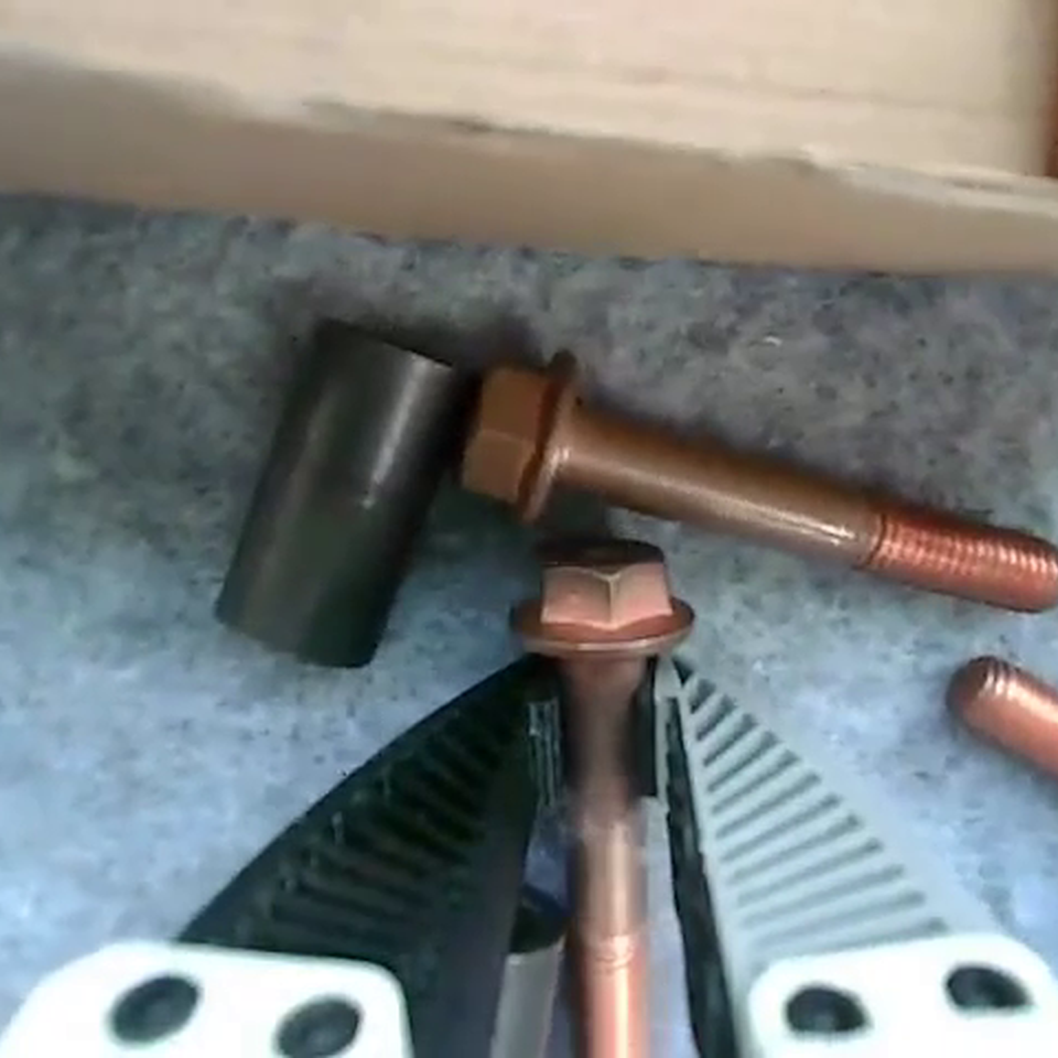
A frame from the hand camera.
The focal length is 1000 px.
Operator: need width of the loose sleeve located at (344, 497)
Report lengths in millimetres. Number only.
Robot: 16
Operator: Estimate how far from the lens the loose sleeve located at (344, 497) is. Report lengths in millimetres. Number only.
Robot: 100
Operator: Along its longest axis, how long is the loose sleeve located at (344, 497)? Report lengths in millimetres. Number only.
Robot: 33
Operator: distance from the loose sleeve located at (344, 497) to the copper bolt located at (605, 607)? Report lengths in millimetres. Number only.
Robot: 28
